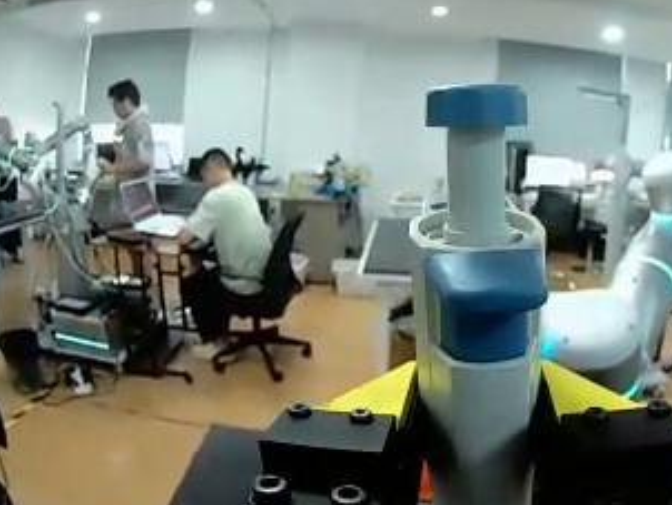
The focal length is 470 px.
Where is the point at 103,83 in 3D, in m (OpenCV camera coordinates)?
(-3.268, -2.042, 5.531)

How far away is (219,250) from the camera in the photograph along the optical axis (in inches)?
96.82

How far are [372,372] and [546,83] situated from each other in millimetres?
4198

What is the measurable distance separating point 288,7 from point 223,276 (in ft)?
10.01

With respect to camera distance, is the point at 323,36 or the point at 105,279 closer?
the point at 105,279

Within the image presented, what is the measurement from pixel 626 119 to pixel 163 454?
2.81 meters

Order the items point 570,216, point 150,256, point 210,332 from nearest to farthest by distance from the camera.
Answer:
point 210,332 < point 150,256 < point 570,216

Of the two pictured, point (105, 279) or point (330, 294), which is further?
point (330, 294)

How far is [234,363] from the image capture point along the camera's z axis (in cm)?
266.5

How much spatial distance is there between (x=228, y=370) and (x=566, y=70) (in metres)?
4.92

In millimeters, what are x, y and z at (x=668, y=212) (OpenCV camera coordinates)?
(523, -53, 616)

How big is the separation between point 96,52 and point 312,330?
500.1cm

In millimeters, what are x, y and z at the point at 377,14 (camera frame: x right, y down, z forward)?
(319, -2402, 4382)

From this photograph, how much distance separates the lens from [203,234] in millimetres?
2371

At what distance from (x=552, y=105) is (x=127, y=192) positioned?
470.7 cm

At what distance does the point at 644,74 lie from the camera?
4.75m

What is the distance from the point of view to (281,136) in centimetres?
530.1

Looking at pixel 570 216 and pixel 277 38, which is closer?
pixel 570 216

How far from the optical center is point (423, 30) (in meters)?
4.89

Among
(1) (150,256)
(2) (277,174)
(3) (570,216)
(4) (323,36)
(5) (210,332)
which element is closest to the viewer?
(5) (210,332)

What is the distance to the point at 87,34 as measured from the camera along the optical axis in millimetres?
5281

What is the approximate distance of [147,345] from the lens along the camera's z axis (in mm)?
2654

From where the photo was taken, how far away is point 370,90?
509.6 centimetres
